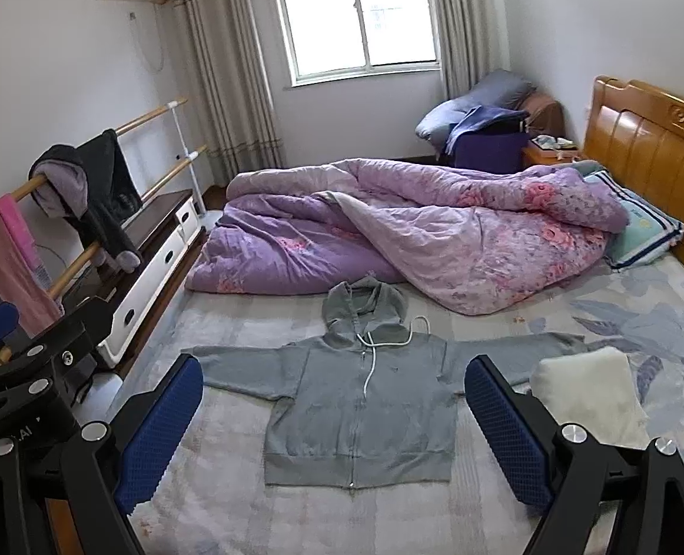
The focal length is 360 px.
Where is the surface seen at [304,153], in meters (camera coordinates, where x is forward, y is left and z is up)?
(3.259, 0.350, 1.158)

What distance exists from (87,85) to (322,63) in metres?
2.00

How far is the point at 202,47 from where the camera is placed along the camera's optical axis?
2595mm

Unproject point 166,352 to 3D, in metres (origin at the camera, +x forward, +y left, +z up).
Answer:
(1.085, 0.572, -0.251)

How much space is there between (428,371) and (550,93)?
2285 mm

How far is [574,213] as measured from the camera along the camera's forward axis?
3.620 feet

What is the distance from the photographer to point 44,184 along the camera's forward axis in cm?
130.4

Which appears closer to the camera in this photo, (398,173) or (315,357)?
(315,357)

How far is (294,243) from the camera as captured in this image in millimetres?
1365

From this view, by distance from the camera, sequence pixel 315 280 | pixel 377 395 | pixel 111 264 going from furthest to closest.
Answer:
pixel 111 264 > pixel 315 280 > pixel 377 395

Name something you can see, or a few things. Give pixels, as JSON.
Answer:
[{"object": "folded white cloth", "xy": [591, 396]}]

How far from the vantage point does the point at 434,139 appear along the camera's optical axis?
7.935 feet

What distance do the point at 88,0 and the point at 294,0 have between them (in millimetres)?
1755

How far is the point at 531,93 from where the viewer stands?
86.29 inches

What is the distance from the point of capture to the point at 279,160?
3226mm

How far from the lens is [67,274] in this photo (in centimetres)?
140.7

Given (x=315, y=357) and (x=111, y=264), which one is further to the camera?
(x=111, y=264)

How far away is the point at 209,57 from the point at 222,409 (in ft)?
9.96
